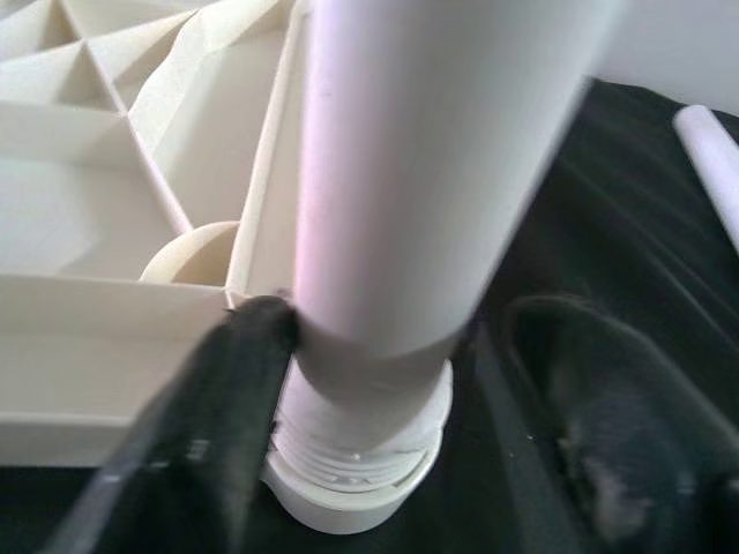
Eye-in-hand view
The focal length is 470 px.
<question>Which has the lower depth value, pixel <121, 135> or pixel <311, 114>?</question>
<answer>Pixel <311, 114>.</answer>
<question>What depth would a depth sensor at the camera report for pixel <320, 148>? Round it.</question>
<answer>7 cm.</answer>
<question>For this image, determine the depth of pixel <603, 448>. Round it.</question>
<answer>7 cm.</answer>
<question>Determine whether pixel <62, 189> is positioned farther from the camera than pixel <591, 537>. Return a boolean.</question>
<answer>True</answer>
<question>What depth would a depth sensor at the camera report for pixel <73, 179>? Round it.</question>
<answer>23 cm.</answer>
